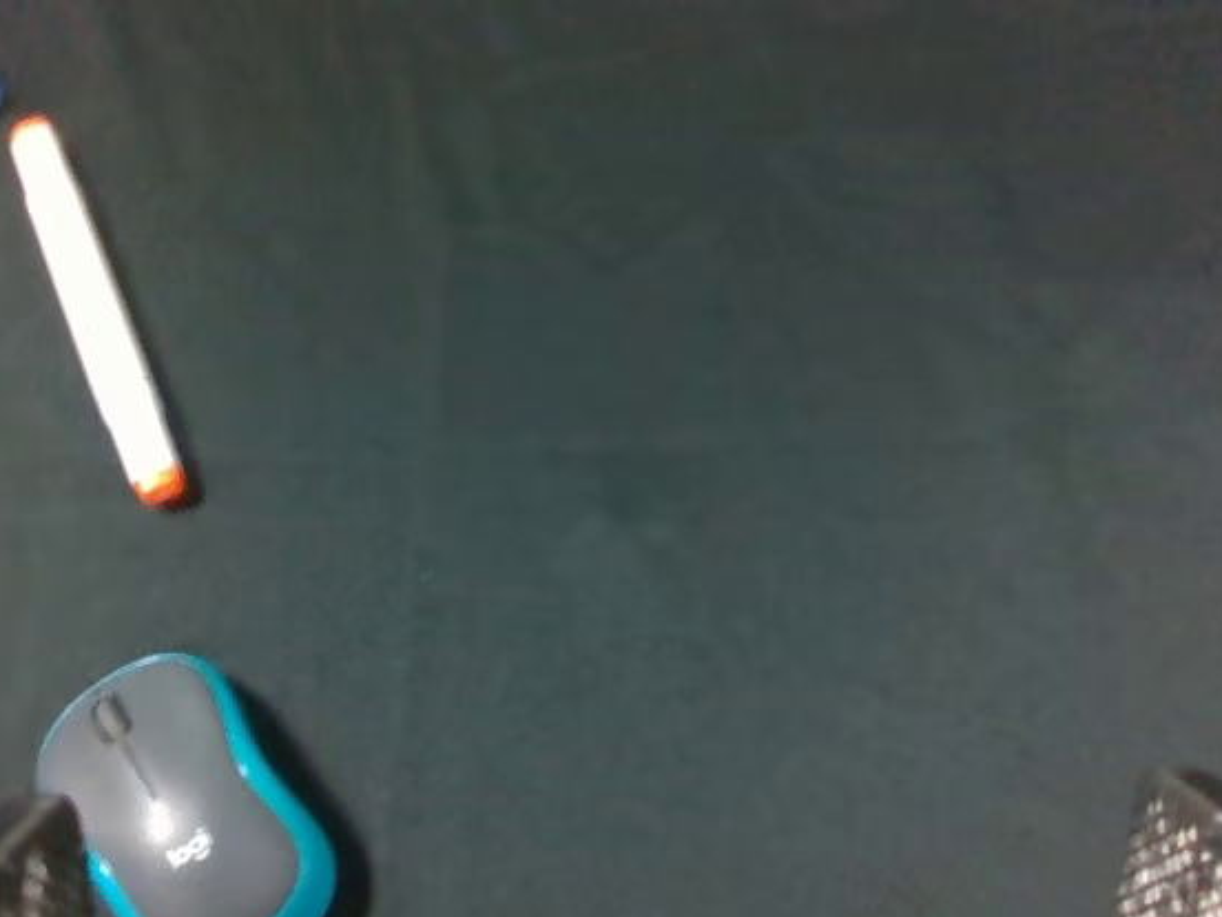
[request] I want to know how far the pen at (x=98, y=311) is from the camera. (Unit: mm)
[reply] 436mm
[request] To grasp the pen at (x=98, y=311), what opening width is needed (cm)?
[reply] 2cm
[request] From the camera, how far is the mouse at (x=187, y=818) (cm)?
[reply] 35cm
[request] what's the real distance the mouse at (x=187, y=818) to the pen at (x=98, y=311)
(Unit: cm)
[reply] 18cm
